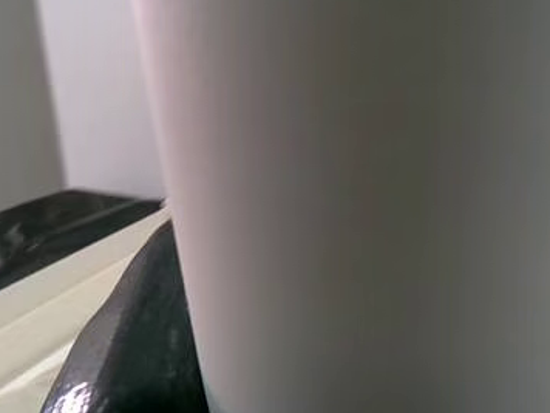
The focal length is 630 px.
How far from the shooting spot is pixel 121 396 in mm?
59

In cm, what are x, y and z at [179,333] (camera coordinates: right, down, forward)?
(-1.0, 1.3, 6.5)

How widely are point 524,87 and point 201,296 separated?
0.110 feet

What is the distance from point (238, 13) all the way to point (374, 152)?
0.051 ft

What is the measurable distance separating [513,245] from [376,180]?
15 millimetres

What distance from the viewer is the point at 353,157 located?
5.1cm

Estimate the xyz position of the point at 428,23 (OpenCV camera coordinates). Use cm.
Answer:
(1.2, -1.4, 4.5)

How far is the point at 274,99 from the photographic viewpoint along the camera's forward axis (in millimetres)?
50

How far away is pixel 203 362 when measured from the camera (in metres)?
0.062

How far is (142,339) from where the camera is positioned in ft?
0.208

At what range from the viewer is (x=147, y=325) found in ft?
0.213

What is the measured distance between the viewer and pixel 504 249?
0.181 ft

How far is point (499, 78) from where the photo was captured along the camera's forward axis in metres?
0.048

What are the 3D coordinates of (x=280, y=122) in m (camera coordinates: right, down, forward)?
(0.000, -0.007, 0.051)

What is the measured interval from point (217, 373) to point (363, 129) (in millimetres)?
27

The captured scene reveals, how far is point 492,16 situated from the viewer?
45 mm

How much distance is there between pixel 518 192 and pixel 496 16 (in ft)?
0.052
